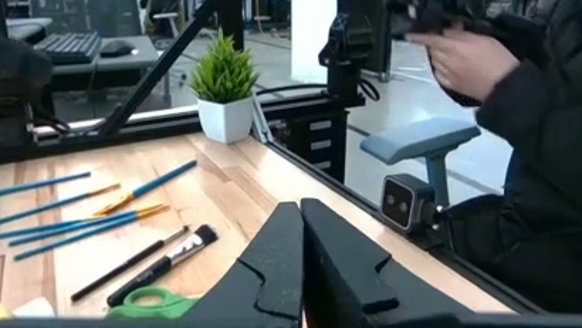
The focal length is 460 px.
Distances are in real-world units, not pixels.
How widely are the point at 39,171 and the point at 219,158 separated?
0.843ft

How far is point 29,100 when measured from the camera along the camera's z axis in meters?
0.668

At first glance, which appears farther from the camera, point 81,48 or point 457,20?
point 81,48

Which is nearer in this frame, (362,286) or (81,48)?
(362,286)

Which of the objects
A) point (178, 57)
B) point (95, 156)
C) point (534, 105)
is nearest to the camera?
point (534, 105)

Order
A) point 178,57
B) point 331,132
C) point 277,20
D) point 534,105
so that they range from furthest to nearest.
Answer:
1. point 277,20
2. point 331,132
3. point 178,57
4. point 534,105

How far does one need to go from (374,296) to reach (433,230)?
417 mm

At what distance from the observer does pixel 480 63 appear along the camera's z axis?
482mm

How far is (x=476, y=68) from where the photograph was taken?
484 millimetres

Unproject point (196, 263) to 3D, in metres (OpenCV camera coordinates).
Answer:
(-0.088, 0.092, 0.426)

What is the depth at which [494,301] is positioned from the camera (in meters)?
0.383

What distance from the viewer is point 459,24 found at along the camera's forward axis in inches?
19.34

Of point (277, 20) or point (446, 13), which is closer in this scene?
point (446, 13)

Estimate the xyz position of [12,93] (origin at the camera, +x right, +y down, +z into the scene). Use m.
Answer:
(-0.410, -0.104, 0.638)

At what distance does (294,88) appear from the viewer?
0.931 metres

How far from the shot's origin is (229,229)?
1.585ft

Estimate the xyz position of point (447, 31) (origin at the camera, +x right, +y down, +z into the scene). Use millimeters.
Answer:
(164, -140, 492)

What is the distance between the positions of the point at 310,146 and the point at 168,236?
46.8 centimetres

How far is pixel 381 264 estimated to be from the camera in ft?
0.246

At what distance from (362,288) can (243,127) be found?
2.239ft

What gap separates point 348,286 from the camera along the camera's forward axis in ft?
0.223

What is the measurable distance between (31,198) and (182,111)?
32.5 centimetres

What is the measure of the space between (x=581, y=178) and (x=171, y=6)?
349.2cm
